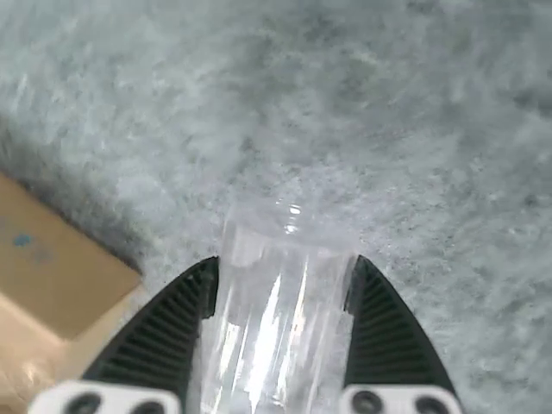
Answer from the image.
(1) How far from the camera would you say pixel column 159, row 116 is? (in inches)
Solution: It's about 6.9 in away.
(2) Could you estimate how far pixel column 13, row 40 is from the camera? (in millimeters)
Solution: About 183 mm.
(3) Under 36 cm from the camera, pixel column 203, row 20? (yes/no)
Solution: Yes
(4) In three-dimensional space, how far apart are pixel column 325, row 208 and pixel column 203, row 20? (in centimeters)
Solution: approx 9.3 cm
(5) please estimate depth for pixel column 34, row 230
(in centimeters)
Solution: About 18.0 cm from the camera.
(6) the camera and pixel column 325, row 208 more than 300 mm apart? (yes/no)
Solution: No
